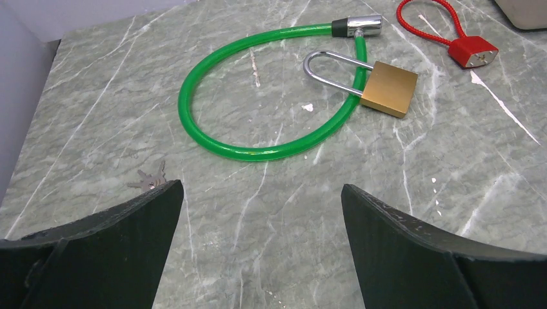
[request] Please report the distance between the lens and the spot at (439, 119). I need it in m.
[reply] Maybe 0.268 m.
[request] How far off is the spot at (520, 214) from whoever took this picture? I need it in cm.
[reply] It's about 21.3 cm away.
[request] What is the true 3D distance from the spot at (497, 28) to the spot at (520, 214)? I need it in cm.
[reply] That's roughly 24.0 cm.
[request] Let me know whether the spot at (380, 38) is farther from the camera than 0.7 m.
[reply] no
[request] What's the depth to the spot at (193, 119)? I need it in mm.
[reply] It's roughly 306 mm from the lens.
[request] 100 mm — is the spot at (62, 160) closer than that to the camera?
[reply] no
